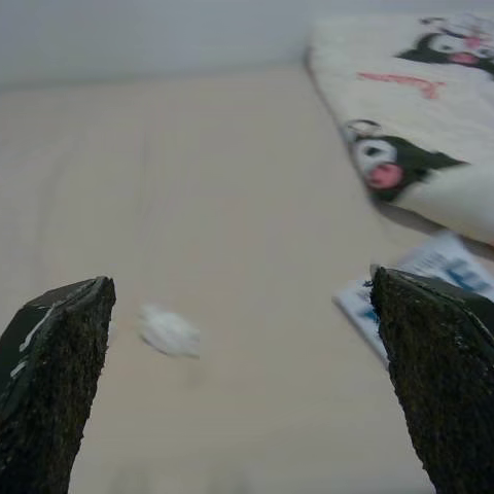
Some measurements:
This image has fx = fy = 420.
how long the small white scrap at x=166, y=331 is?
6.5 cm.

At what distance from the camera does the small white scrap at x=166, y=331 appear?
44.1 cm.

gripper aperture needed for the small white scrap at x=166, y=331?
4.2 cm.

